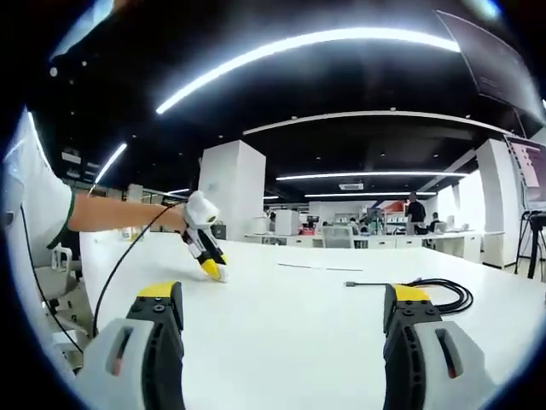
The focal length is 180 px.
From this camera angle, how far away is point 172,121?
275.9 centimetres

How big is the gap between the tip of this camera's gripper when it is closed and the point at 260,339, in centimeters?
11.5

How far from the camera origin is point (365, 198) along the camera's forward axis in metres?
5.235

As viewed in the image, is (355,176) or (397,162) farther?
(355,176)

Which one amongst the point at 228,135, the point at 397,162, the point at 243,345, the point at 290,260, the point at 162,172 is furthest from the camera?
the point at 162,172

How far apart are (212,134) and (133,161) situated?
120.65 inches

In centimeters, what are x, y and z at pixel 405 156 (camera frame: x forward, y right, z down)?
(367.3, 312.3, -131.6)

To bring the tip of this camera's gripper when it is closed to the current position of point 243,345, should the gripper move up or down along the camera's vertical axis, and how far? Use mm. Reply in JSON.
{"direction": "down", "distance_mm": 97}

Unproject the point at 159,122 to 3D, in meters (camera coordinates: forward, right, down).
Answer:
(2.677, -2.480, -1.723)

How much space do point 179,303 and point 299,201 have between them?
5.271 m

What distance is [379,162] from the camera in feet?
13.853

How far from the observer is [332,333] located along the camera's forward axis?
18.2 cm

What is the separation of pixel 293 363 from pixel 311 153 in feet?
14.428

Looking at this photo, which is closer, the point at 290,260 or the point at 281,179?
the point at 290,260

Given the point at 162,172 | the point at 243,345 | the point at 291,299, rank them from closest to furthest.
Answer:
the point at 243,345 → the point at 291,299 → the point at 162,172

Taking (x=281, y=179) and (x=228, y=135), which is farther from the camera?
(x=281, y=179)

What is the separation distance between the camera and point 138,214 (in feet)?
1.009

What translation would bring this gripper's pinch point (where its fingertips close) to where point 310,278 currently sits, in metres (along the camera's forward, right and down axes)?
(0.330, 0.062, 0.132)

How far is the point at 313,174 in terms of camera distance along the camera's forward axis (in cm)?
511.0

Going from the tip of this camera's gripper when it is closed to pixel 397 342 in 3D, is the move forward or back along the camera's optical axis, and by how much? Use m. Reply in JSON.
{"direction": "back", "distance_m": 0.083}

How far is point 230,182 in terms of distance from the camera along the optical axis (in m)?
3.315

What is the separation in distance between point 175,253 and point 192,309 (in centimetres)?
57.2

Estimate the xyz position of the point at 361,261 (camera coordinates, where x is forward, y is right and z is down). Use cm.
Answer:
(66.1, 31.8, 21.6)

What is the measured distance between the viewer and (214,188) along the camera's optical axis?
3.456 m

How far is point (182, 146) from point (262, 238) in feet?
9.539

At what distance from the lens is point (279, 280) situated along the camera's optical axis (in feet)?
1.421

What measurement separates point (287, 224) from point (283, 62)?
238.6 centimetres
